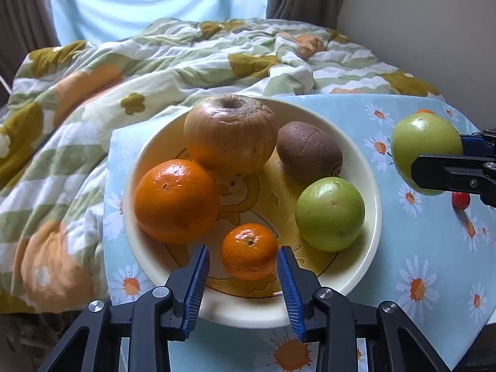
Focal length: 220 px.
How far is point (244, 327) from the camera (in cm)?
10.7
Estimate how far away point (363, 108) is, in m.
0.27
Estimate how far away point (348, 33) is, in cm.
99.6
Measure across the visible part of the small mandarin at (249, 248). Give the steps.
Real size: about 3.5 cm
Opposite edges: (249, 223), (249, 281)
Apparent size = 281 - 223 = 58 px
